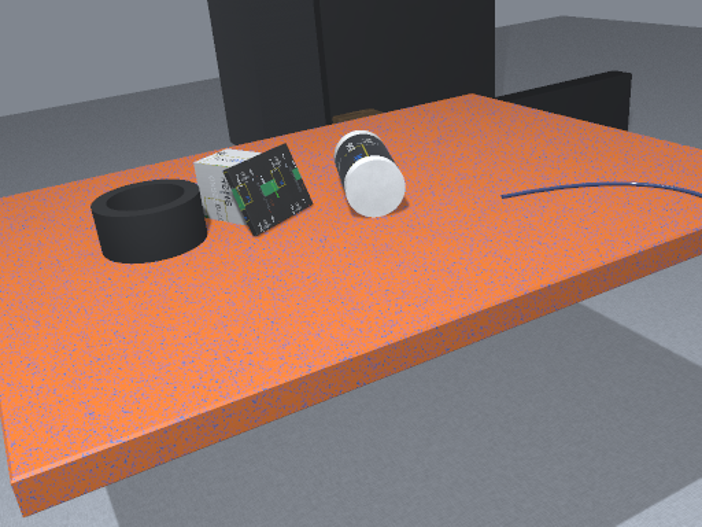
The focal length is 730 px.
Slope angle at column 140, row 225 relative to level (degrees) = 90
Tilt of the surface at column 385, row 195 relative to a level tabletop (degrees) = 90
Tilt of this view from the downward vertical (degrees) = 65
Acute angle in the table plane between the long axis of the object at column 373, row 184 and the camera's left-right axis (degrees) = 83
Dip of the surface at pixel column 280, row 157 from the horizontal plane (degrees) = 67
